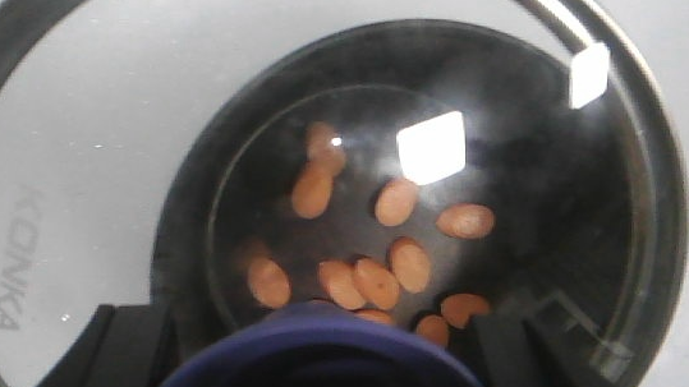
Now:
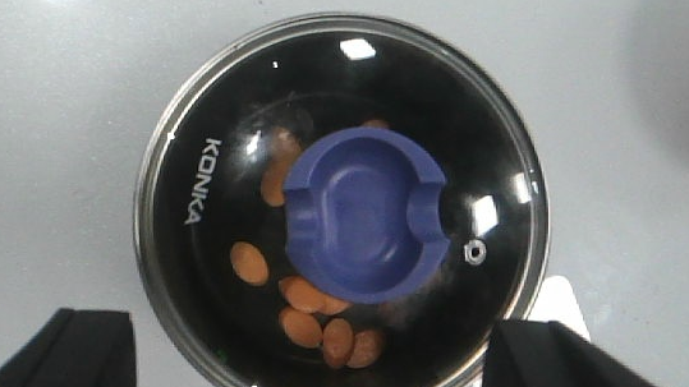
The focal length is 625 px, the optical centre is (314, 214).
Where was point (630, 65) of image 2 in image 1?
out of view
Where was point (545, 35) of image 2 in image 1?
[644, 21]
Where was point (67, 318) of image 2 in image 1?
on the gripper
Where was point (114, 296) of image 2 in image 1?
hidden
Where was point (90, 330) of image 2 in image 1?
on the gripper
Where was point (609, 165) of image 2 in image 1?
out of view
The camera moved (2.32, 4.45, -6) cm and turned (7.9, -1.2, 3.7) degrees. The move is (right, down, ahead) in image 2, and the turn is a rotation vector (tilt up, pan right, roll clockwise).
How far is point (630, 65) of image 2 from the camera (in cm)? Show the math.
Match in image 1: out of view, so can't triangulate
Depth: about 36.8 cm
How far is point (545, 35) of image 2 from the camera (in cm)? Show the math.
Match in image 1: (644, 21)
Lens distortion: small
Without the rotation = (644, 21) rotated by (-7.9, 1.2, -3.7) degrees = (639, 90)
Shift in x = 639 - 545 = 94 px
Pixels from centre = 639 - 314 = 325 px
Depth = (focal length * move right - pixels from centre * move ahead) / shift = (625 * 2.32 - 325 * (-6)) / 94 = (1450 - (-1950)) / 94 = 3400 / 94 = 36.2 cm
